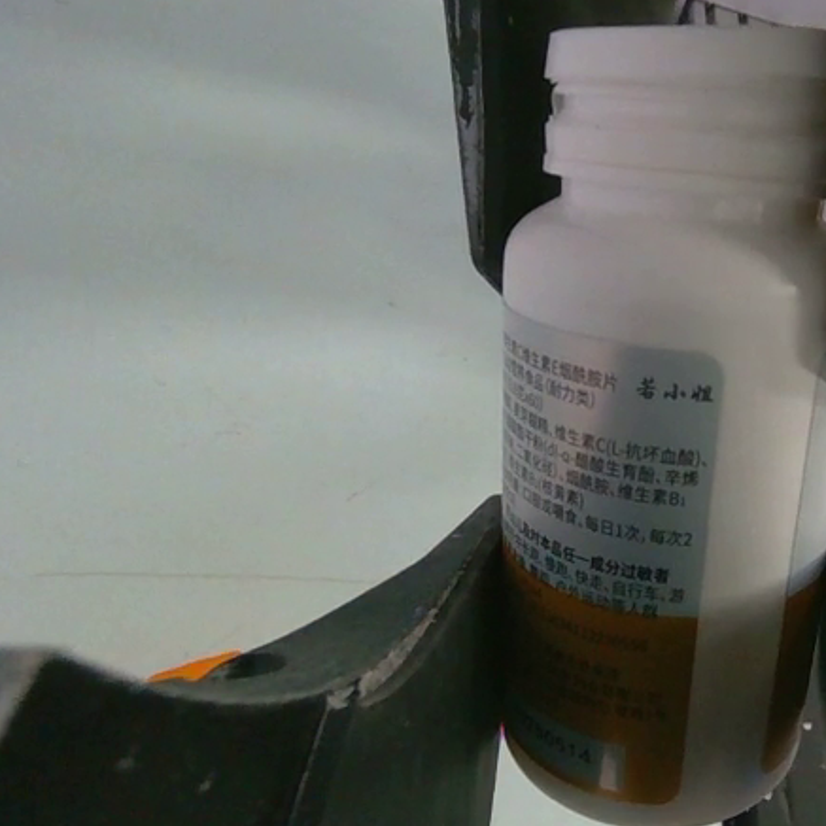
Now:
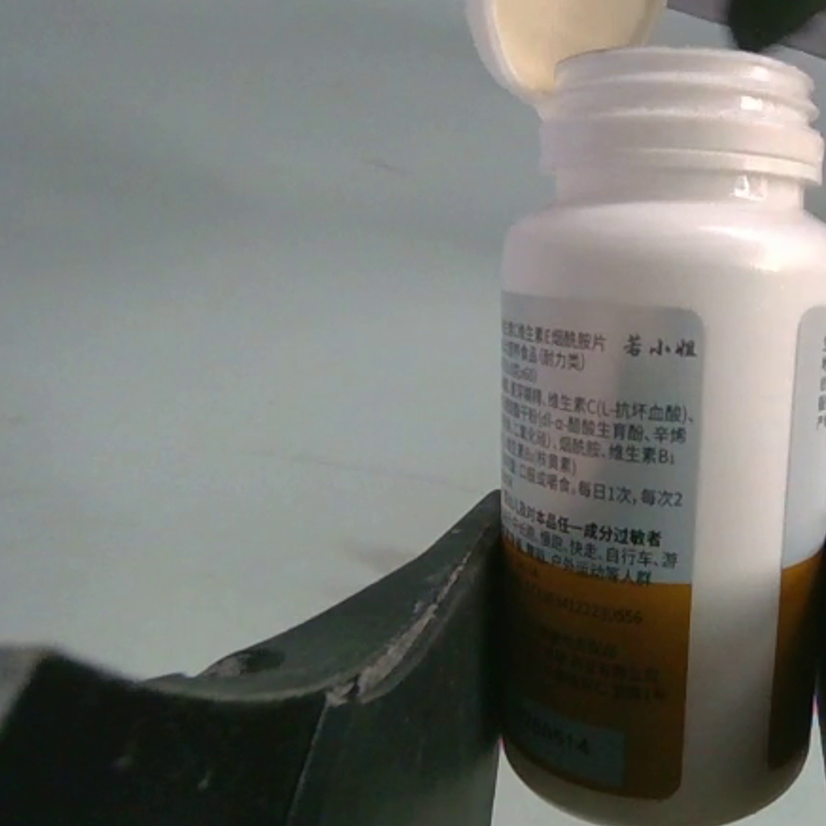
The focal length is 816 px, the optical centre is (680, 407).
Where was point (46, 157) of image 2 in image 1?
out of view
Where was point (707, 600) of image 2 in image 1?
moved
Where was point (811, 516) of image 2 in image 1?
moved
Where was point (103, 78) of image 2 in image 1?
out of view
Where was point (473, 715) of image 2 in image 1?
on the gripper
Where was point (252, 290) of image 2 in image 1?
out of view
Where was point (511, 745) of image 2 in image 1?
on the gripper
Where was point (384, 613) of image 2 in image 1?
on the gripper
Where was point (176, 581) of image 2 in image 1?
out of view
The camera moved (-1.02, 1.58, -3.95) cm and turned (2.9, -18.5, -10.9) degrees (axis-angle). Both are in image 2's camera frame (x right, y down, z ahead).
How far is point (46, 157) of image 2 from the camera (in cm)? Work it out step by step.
In image 1: out of view, so can't triangulate
Depth by eye ≈ 47.5 cm
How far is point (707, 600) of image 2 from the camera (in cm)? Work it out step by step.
In image 1: it moved, so can't triangulate
Depth by eye ≈ 10.3 cm
